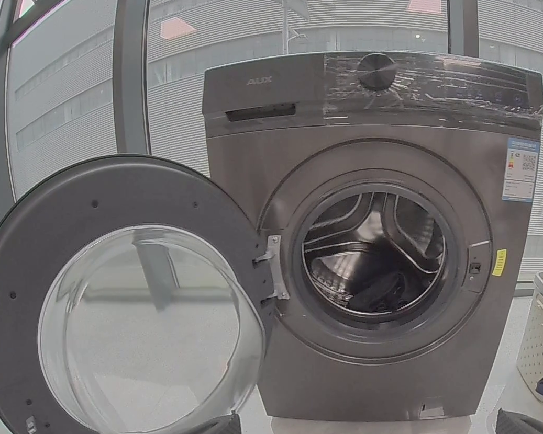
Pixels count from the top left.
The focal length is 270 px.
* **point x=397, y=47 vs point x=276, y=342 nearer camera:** point x=276, y=342
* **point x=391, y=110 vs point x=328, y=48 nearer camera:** point x=391, y=110
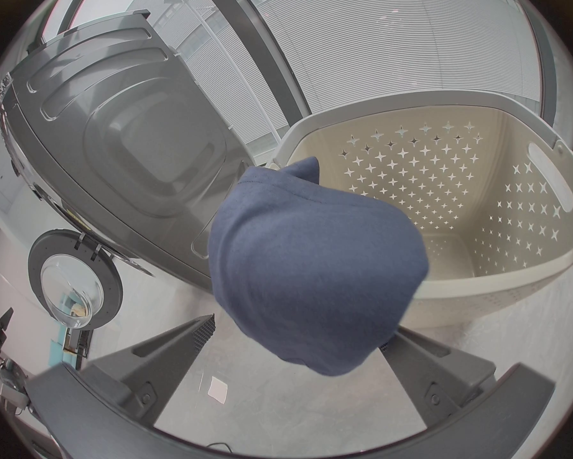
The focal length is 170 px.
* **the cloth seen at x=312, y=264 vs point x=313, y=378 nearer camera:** cloth seen at x=312, y=264
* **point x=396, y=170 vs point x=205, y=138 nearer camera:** point x=396, y=170
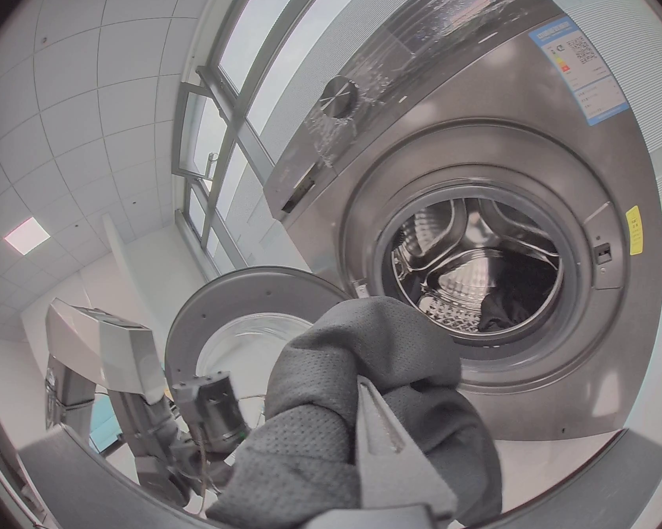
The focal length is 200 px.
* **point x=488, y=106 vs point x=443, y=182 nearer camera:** point x=488, y=106
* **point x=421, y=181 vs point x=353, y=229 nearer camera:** point x=421, y=181
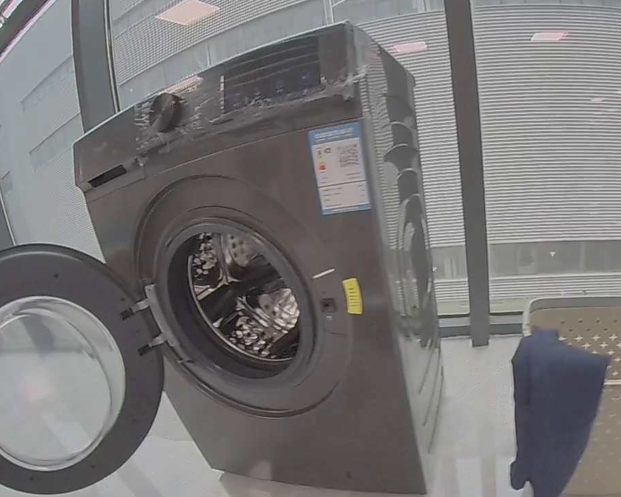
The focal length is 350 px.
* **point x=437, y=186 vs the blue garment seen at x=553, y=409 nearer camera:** blue garment seen at x=553, y=409
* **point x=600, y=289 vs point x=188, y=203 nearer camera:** point x=188, y=203
